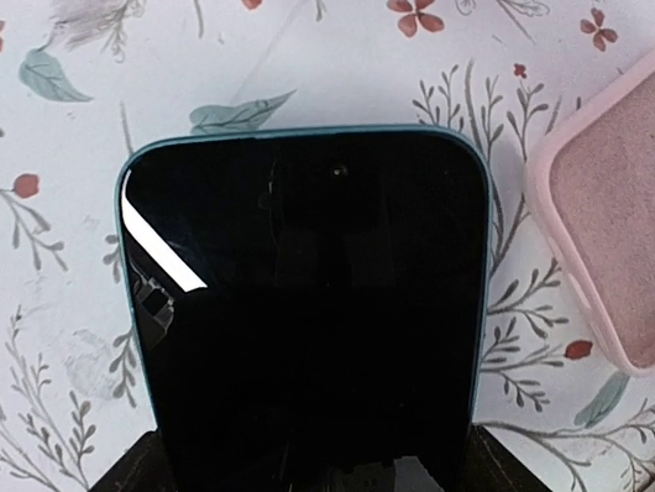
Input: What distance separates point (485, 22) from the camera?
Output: 93 mm
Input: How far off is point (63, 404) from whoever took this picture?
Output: 113 mm
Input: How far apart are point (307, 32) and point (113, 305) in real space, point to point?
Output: 89 mm
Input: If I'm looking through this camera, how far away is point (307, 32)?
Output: 95 mm
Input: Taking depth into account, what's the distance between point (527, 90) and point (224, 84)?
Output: 77 mm
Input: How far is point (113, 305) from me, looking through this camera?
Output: 107 mm
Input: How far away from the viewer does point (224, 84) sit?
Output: 97 mm
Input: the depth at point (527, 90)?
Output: 95 mm
